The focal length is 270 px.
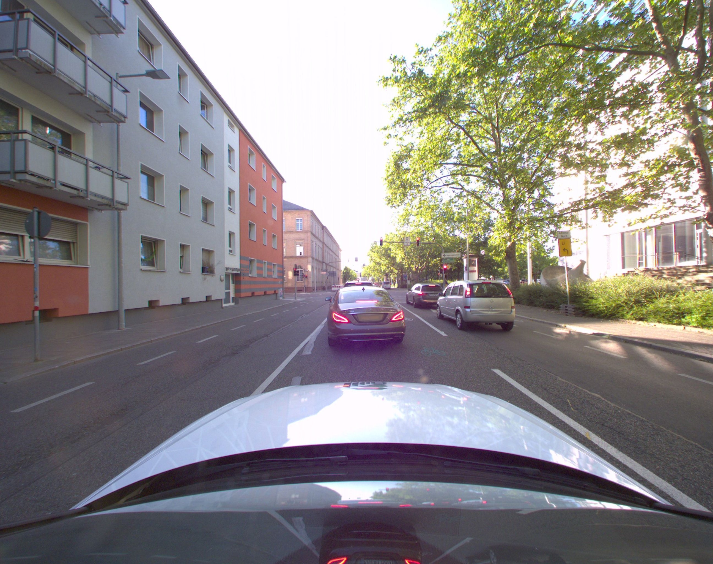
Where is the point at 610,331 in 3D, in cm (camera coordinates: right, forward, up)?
(707, 758, -144)

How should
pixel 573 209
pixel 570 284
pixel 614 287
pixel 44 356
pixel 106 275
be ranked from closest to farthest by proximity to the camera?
pixel 44 356, pixel 106 275, pixel 614 287, pixel 570 284, pixel 573 209

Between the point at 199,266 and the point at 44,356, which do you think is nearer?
the point at 44,356

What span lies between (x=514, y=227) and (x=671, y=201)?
911 centimetres

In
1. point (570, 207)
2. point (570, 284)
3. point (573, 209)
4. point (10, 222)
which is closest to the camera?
point (10, 222)

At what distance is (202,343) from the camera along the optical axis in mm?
7246

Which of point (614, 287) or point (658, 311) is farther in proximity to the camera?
point (614, 287)

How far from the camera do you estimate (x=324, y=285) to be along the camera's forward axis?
5699 cm

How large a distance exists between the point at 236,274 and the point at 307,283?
2643cm

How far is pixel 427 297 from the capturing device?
15.4 metres

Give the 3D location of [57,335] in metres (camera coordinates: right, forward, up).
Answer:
(-8.53, 7.49, -1.52)

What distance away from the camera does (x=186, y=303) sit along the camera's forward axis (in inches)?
511

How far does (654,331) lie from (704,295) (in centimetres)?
175

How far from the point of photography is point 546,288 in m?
12.8

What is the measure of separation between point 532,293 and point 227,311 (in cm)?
1672

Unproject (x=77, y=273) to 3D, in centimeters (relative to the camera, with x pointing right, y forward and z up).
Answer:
(-842, 793, 19)

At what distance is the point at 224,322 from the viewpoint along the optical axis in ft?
38.3

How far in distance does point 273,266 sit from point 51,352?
61.7ft

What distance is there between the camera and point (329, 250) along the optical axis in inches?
2579

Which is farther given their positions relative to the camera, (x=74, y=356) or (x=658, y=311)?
(x=658, y=311)

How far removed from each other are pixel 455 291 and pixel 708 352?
5623 millimetres

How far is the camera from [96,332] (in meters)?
8.57

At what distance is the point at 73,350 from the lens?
252 inches
